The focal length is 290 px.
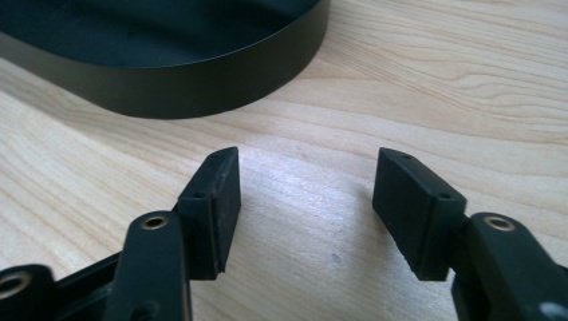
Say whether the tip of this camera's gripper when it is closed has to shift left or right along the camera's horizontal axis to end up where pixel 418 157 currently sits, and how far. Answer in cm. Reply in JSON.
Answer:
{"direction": "right", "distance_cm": 4.6}

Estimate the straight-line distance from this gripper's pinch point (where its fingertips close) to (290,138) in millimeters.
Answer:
21

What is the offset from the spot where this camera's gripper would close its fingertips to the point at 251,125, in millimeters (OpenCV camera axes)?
(-23, -24, 13)

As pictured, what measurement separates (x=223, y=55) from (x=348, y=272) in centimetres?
8.6

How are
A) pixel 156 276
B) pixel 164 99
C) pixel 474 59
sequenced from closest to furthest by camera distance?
pixel 156 276 < pixel 164 99 < pixel 474 59

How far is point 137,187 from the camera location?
111 mm

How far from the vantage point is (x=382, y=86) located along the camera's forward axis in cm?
13.7

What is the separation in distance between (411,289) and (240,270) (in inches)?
2.20

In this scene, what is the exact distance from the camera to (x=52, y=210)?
0.106 meters

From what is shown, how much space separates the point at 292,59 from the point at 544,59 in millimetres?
130

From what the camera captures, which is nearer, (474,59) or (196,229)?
(196,229)

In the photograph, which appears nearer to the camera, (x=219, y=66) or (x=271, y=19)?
(x=219, y=66)

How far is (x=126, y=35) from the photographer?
15.3cm

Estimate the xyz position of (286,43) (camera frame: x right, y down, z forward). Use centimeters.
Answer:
(0.1, -4.7, 11.5)

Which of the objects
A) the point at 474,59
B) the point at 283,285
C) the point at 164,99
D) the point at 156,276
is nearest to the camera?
the point at 156,276

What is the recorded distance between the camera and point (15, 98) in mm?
133

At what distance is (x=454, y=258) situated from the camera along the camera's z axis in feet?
0.215

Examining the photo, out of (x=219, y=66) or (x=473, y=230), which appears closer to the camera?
(x=473, y=230)

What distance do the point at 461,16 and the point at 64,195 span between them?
0.703 feet

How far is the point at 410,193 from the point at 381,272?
0.117ft

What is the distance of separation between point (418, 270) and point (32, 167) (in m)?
0.142

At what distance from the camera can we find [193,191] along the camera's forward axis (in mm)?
70

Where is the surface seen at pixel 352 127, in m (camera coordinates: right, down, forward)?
(0.030, -0.014, 0.125)

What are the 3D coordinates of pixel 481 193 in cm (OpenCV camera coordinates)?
(7.6, 1.2, 11.0)

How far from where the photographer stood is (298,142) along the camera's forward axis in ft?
0.397

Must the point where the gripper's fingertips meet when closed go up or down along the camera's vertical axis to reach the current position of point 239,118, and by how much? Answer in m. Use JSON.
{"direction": "up", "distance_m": 0.027}

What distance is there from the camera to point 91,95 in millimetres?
123
